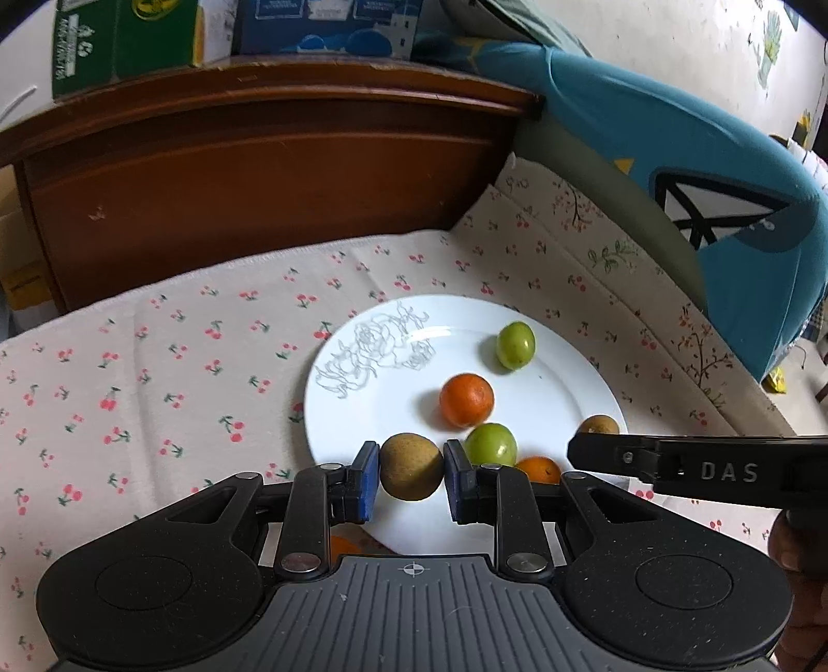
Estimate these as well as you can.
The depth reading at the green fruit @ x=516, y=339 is 25.3 cm.
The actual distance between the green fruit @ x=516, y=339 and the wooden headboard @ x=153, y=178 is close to 29.3 cm.
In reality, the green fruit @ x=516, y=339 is 3.0 cm wide.
